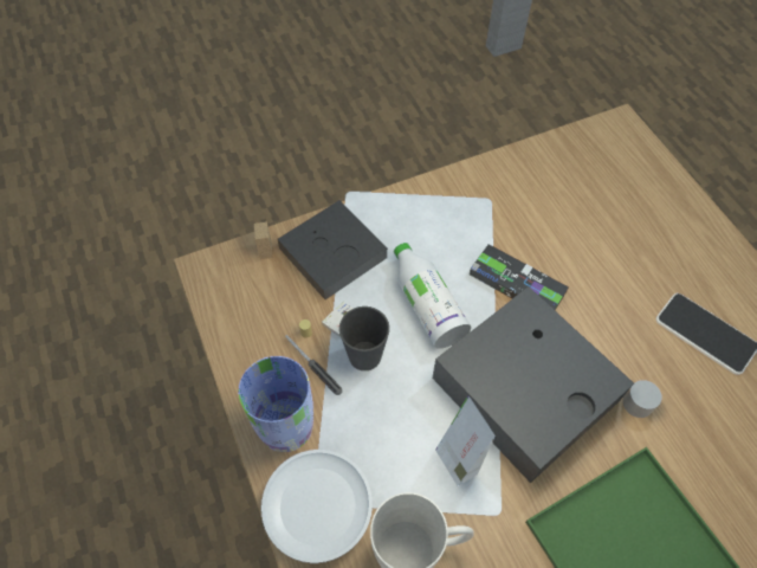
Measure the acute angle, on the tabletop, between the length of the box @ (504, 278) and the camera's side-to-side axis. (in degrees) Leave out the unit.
34
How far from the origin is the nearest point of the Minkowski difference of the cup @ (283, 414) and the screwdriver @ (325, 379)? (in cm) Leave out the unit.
4.4
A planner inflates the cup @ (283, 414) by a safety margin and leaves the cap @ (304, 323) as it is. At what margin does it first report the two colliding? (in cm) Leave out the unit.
10.7
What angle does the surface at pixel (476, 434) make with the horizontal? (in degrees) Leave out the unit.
78
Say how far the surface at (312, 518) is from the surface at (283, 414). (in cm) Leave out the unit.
16.2
